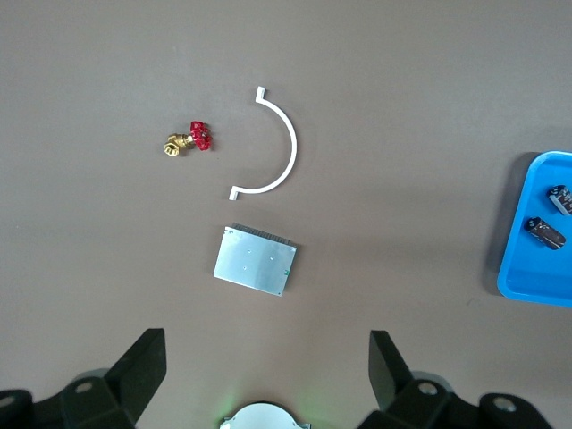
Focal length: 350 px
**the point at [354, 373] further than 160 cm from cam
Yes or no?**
no

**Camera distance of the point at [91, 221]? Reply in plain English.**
Approximately 65.7 cm.

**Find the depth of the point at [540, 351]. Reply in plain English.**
Estimated at 66.3 cm.

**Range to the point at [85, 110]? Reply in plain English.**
The depth is 61.3 cm.

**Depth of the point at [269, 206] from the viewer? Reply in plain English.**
Maybe 63.2 cm.

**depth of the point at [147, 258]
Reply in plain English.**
Looks like 66.8 cm.

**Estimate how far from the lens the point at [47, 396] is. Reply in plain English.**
Around 75.0 cm.

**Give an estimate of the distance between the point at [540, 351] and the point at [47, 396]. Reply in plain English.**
Close to 102.4 cm.

